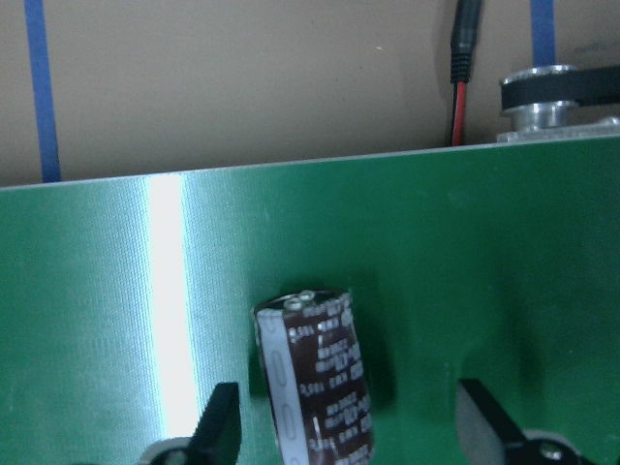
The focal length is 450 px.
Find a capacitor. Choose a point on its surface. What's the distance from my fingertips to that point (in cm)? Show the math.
Where the fingertips would meet: pixel (346, 397), depth ≈ 16.0 cm
Capacitor: pixel (311, 356), depth ≈ 13.1 cm
Ahead = object depth - fingertip depth = 13.1 - 16.0 = -2.9 cm
Right of the fingertips ≈ -1.2 cm
Down from the fingertips ≈ -2.3 cm
Straight-line distance = √(ahead² + right² + down²) = √((-2.9)² + (-1.2)² + (-2.3)²) = 3.9 cm
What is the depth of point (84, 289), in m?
0.165
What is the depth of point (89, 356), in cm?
16.6
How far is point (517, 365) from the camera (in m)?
0.150
